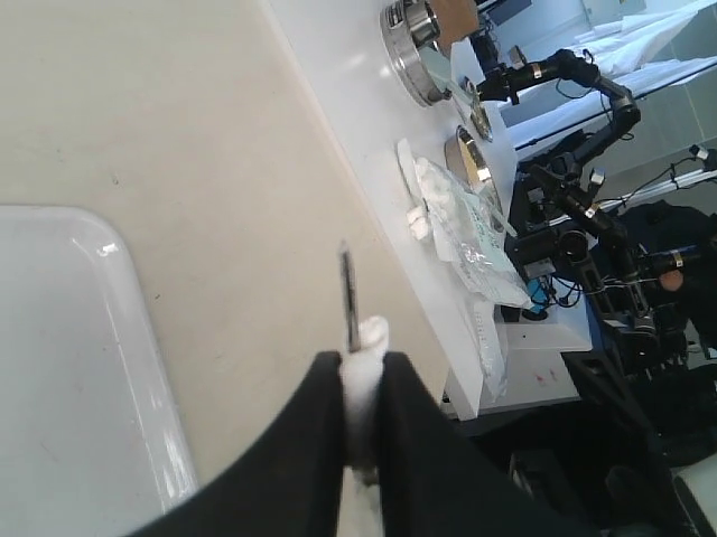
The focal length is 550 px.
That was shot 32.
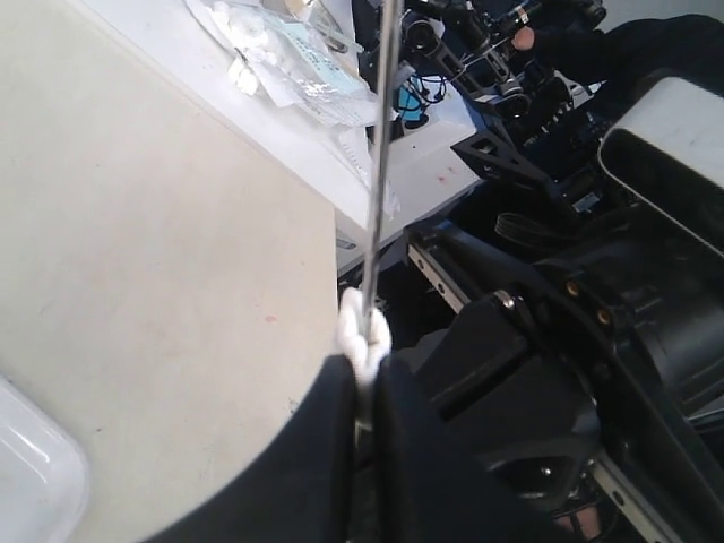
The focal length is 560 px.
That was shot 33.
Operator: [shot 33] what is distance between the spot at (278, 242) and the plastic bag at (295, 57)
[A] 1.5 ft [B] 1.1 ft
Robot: B
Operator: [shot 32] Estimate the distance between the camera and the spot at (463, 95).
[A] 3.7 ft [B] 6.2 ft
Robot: A
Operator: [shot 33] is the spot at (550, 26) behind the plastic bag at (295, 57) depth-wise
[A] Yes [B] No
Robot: A
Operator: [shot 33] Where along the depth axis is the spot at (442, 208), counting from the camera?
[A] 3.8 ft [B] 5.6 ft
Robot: B
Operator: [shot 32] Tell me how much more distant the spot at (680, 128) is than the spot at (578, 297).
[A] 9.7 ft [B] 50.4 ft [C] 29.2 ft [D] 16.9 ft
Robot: A
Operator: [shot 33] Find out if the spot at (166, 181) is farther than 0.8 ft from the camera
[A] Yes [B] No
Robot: A
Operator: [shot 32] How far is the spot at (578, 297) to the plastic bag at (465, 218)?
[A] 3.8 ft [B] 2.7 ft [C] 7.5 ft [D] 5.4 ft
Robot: B
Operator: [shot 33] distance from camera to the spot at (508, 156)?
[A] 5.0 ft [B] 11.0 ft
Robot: A
